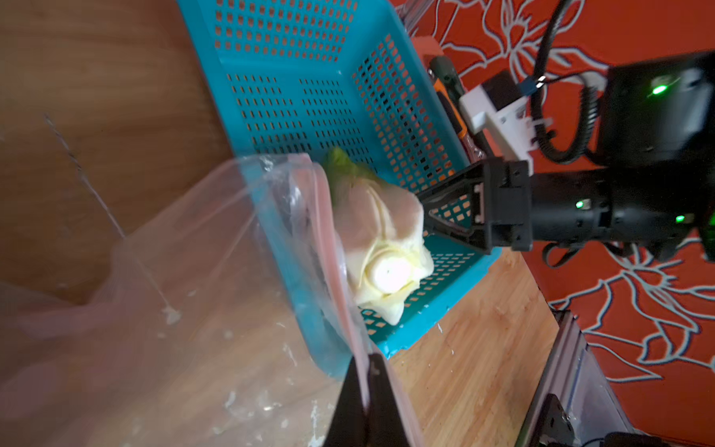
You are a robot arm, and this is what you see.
pixel <130, 193> camera depth: 0.22 m.
pixel <398, 228> camera depth: 0.16 m.
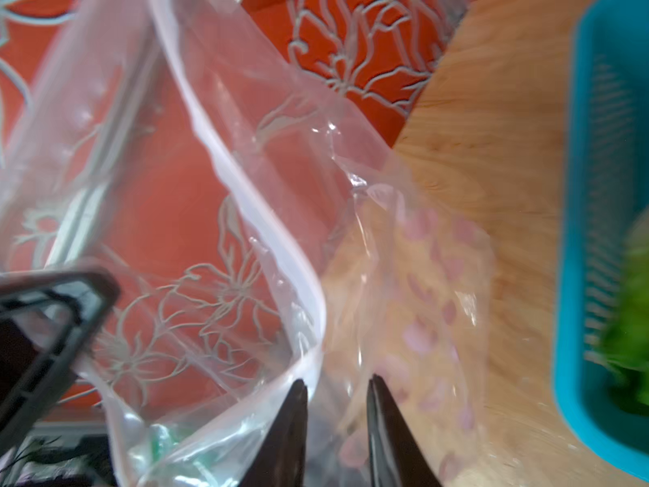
pixel <443, 126> camera depth: 0.46 m.
pixel <396, 410> camera depth: 0.08 m.
